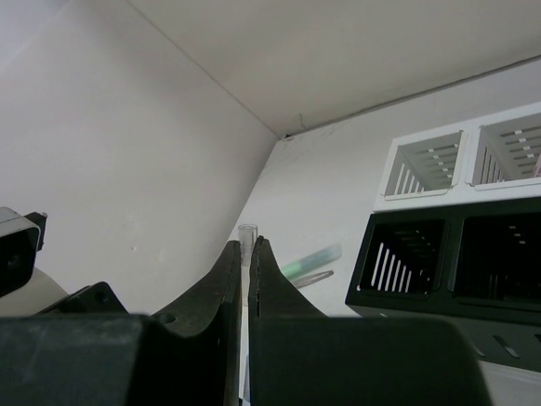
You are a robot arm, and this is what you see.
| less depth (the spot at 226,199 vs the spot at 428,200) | the spot at 428,200 |
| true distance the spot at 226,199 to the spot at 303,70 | 35.5 cm |
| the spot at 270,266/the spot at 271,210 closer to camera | the spot at 270,266 |
